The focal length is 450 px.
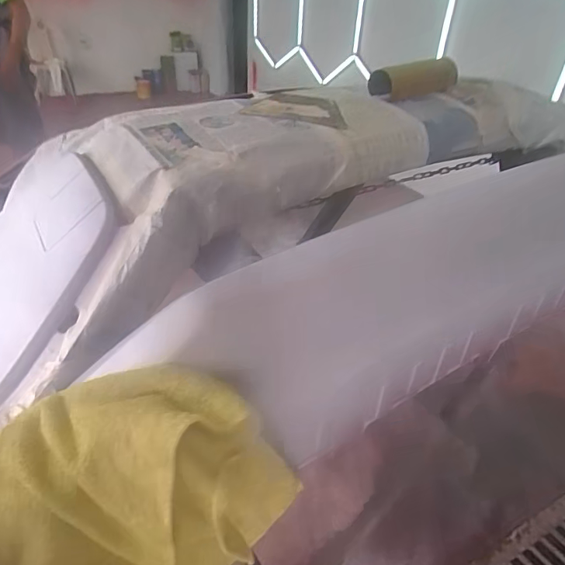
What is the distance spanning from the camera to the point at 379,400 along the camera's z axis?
1.625 feet

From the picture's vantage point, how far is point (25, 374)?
39.8 cm

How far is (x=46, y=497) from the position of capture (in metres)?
0.269

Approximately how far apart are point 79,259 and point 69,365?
102 mm

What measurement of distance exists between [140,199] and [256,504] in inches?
12.08

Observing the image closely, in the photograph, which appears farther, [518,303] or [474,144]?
[474,144]

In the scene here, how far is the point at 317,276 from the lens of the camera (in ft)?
1.180

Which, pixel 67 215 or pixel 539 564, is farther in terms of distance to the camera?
pixel 539 564

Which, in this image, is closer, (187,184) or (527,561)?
(187,184)

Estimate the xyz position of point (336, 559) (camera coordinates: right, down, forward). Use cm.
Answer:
(9.7, 49.7, 81.3)

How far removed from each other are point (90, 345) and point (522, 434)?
1.615 metres

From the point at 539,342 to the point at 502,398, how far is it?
39.2cm

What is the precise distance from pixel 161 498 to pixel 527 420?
170.3 cm

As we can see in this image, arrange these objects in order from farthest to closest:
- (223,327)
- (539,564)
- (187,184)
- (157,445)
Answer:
(539,564) → (187,184) → (223,327) → (157,445)

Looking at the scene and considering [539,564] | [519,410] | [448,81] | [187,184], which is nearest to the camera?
[187,184]

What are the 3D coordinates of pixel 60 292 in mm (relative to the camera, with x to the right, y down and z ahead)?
(-204, 9, 419)

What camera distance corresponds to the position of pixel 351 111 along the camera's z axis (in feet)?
1.994

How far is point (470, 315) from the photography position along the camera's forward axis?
52.9cm

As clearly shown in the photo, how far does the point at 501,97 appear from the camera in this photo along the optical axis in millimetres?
759

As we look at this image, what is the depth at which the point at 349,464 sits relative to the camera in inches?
55.24

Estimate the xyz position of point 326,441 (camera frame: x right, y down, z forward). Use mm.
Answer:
(46, 166, 472)

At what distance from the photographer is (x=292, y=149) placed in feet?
1.716

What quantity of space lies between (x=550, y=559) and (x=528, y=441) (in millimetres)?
393
